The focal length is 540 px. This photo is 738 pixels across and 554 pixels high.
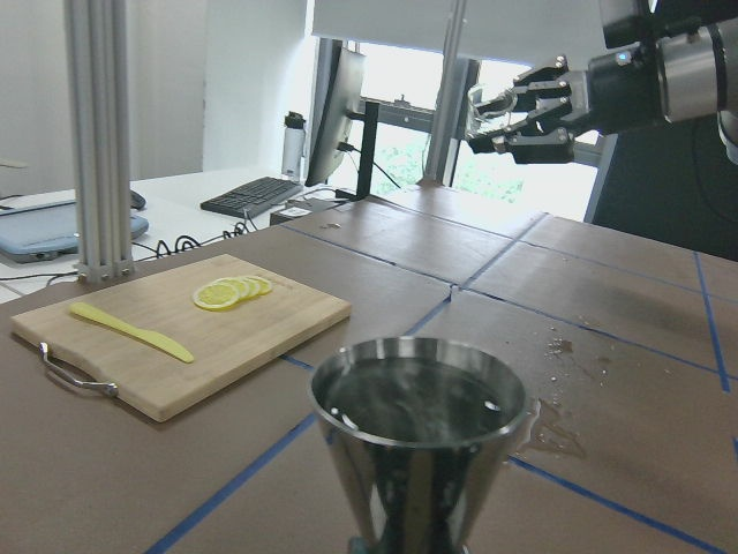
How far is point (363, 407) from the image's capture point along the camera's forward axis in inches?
5.14

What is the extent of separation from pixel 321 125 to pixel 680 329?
833mm

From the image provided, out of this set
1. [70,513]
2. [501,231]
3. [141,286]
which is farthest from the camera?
[501,231]

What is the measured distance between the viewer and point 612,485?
1.666 ft

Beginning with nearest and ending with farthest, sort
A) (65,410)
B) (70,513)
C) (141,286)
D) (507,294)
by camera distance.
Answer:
(70,513) < (65,410) < (141,286) < (507,294)

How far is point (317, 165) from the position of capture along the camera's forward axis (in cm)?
127.3

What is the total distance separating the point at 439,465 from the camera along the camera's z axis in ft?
0.326

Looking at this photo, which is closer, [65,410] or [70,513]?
[70,513]

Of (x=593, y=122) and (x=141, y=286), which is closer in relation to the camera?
(x=593, y=122)

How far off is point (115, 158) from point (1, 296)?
1.200 ft

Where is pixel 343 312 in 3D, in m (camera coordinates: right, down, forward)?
(-0.036, 0.044, 0.731)

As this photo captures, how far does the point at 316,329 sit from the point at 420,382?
550 millimetres

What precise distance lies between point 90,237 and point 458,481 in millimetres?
692

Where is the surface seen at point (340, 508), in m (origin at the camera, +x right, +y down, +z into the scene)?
(-0.023, 0.183, 0.430)

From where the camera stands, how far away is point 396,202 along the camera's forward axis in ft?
4.663

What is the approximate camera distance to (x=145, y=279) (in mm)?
714

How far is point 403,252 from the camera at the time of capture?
1.055 metres

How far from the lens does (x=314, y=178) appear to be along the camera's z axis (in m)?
1.286

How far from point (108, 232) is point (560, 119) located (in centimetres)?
56.2

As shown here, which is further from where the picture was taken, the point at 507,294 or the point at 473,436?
the point at 507,294

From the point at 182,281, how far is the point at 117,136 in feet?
0.653

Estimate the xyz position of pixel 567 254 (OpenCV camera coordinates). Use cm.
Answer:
(45.3, -5.9, 122.5)

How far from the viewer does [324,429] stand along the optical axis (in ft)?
0.358
